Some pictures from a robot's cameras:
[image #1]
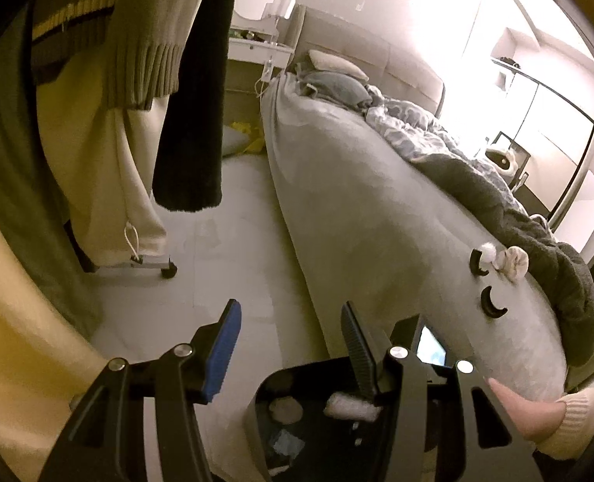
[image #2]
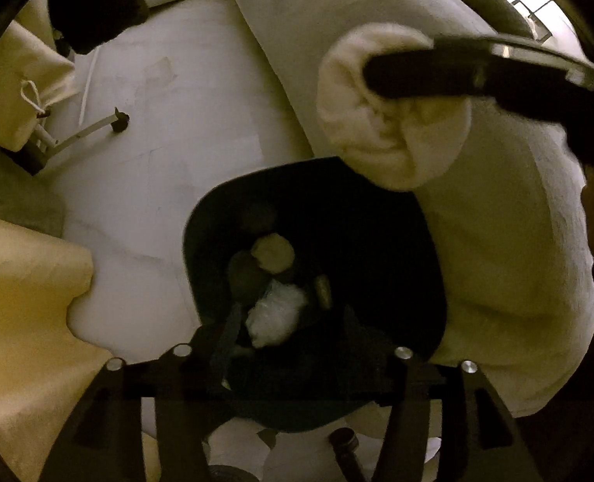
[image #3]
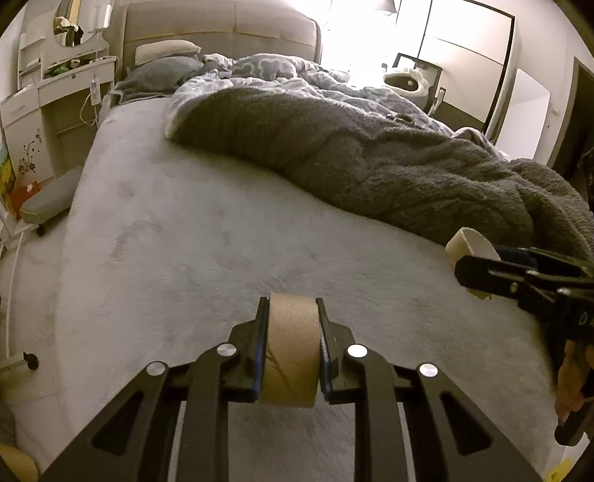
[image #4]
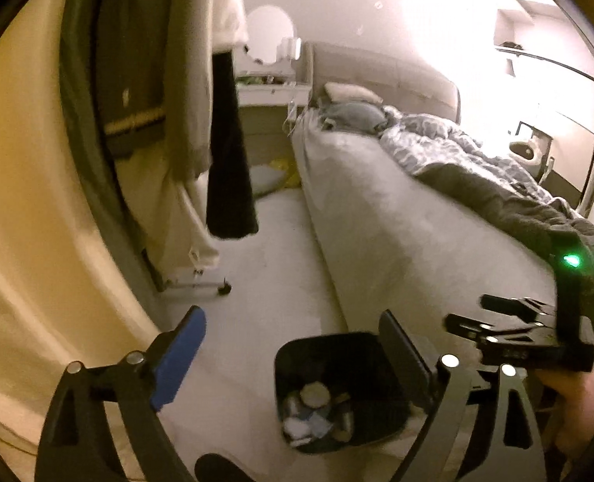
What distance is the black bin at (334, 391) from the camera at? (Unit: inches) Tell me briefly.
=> Roughly 21.0in from the viewpoint.
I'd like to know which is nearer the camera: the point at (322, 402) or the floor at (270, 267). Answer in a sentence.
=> It's the point at (322, 402).
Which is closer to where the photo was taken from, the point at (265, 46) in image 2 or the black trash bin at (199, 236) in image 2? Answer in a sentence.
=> Pretty sure it's the black trash bin at (199, 236) in image 2.
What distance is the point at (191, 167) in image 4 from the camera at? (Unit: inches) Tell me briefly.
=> 12.1in from the camera.
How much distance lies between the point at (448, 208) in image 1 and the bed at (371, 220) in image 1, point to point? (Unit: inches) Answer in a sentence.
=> I get 7.8in.
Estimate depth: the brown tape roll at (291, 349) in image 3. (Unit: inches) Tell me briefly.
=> Maybe 3.2in.
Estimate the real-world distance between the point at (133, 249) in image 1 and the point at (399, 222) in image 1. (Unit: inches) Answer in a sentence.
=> They're about 17.3in apart.
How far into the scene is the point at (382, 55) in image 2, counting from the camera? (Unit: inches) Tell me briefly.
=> Roughly 2.1in.
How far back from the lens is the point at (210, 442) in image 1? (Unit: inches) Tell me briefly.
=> Estimated at 13.9in.
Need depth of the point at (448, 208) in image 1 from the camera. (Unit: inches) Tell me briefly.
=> Approximately 17.8in.
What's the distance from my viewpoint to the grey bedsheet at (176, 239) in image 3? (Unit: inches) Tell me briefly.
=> Around 7.4in.
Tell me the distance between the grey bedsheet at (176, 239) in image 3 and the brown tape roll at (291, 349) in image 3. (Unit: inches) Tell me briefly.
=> Around 5.9in.
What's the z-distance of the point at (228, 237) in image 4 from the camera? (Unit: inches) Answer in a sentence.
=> I'd say 25.0in.
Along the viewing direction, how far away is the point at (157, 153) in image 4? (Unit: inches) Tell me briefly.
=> Roughly 13.9in from the viewpoint.
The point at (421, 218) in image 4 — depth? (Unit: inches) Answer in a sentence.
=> I'd say 19.5in.
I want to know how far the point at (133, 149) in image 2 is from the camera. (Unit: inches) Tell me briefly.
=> Close to 16.4in.
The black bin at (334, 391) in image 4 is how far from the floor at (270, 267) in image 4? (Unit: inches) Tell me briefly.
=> Approximately 21.9in.
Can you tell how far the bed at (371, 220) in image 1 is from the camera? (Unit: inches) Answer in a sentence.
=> Its depth is about 17.7in.
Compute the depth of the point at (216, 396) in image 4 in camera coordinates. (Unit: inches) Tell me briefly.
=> Roughly 20.9in from the viewpoint.
